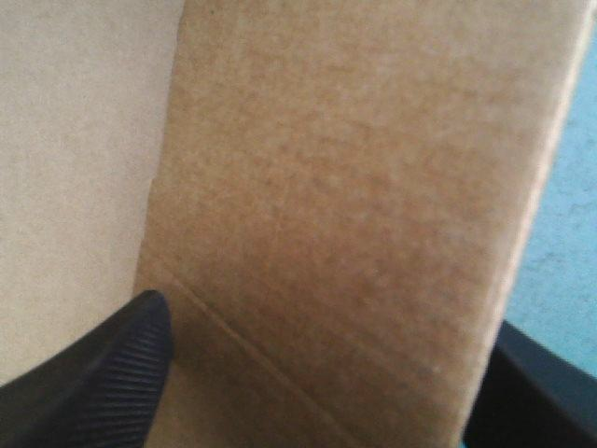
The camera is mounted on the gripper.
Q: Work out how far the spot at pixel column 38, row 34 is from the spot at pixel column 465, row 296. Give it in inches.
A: approx 7.3 in
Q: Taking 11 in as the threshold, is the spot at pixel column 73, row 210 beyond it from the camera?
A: nope
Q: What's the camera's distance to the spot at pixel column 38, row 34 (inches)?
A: I'd say 7.1 in.
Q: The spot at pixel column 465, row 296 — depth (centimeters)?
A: About 7.0 cm from the camera.
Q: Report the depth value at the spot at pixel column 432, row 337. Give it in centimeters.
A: Its depth is about 7.4 cm.
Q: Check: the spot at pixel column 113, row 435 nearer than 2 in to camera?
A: nope
